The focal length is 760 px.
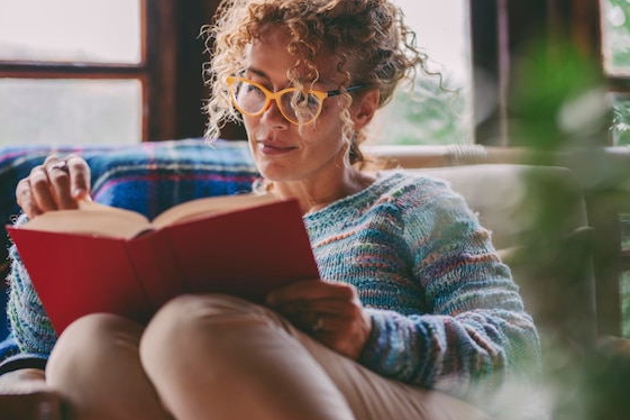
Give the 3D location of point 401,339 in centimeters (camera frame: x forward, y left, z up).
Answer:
(97, -11, -17)

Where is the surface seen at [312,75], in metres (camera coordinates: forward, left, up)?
(1.28, 0.00, 0.22)

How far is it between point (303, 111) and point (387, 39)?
240mm

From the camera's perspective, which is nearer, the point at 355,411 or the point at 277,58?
the point at 355,411

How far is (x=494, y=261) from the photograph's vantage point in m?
1.18

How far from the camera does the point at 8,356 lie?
1.34 m

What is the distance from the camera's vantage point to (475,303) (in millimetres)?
1135

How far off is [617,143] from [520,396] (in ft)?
1.10

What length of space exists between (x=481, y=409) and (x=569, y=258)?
72 centimetres

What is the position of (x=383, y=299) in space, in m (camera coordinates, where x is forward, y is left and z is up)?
(1.20, -0.11, -0.14)

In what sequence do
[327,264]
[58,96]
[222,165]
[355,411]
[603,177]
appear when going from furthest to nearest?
[58,96] > [222,165] > [327,264] > [355,411] > [603,177]

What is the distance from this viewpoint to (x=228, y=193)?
5.33 feet

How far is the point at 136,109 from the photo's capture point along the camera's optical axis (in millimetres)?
2086

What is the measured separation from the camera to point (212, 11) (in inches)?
81.0

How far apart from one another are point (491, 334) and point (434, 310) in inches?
5.6

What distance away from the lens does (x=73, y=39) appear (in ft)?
6.73

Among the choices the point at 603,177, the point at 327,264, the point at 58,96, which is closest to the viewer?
the point at 603,177

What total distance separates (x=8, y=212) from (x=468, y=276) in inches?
36.8

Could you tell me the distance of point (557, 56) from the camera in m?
0.31

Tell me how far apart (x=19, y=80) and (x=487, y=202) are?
1269mm

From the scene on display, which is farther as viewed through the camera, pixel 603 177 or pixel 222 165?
pixel 222 165

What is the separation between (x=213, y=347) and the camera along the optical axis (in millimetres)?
819

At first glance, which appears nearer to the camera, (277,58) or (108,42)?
(277,58)
